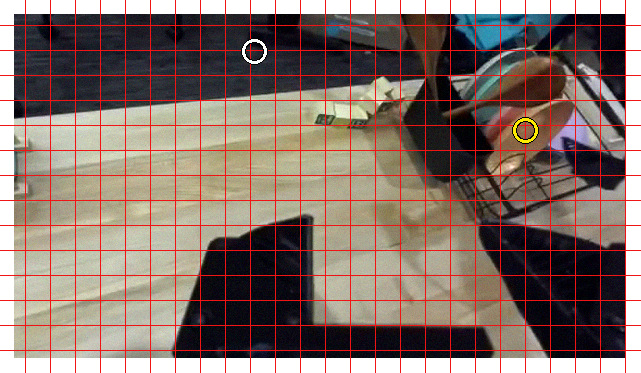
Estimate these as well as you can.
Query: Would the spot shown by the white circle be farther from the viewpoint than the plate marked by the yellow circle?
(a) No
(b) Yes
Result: (b) Yes
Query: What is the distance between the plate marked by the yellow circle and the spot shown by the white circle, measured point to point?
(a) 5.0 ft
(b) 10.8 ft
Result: (a) 5.0 ft
